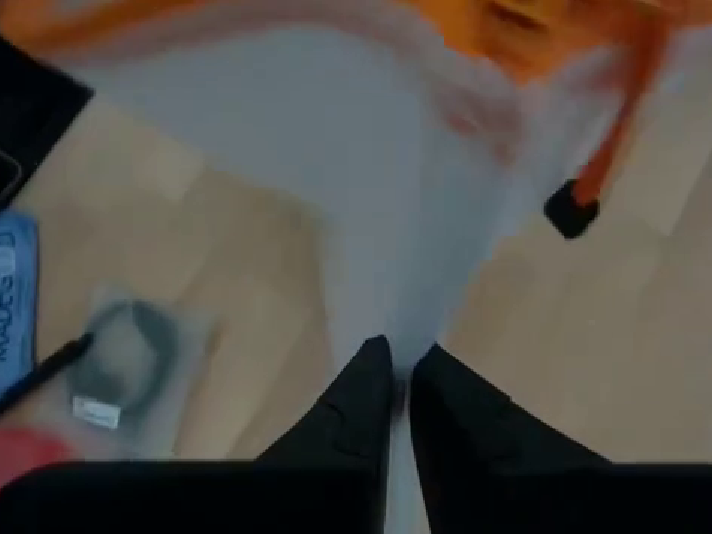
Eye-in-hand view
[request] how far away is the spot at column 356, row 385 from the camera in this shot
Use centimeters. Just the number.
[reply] 7.7
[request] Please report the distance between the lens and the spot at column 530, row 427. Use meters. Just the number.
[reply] 0.064
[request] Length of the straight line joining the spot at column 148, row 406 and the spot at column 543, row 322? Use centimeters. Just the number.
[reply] 25.2
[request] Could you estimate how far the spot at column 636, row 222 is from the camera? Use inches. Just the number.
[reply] 12.3
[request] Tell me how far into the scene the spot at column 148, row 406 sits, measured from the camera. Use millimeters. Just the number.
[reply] 302
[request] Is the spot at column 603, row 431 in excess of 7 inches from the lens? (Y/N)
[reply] Y
